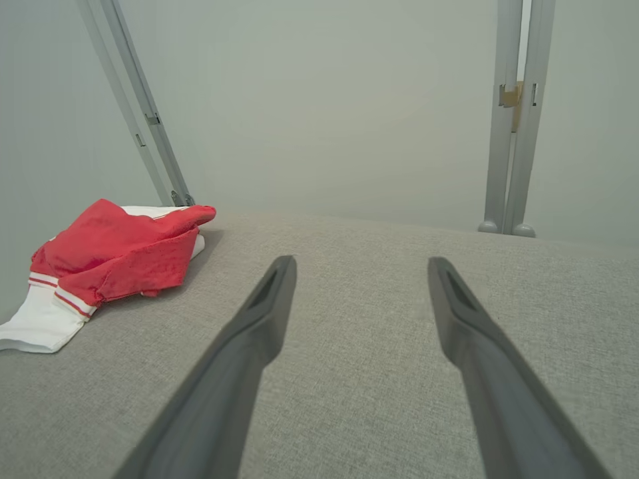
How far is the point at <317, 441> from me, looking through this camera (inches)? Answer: about 8.0 in
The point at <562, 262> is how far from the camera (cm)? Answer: about 31.2 cm
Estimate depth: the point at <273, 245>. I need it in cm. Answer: about 43.7 cm
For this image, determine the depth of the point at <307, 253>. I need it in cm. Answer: about 40.0 cm
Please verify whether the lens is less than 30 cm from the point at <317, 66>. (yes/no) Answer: no
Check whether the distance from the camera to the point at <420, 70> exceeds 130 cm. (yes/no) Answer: no
